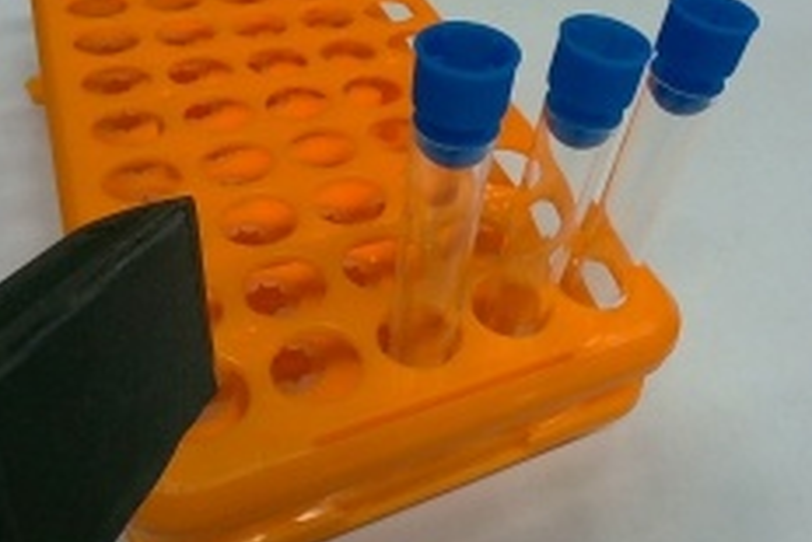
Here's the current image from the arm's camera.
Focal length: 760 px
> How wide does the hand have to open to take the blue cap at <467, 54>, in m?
0.014 metres
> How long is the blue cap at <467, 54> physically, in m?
0.022 metres
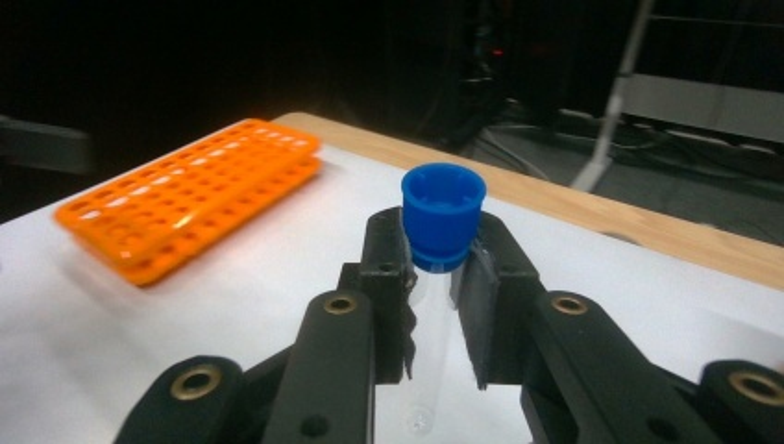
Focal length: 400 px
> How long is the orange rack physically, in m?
0.240 metres
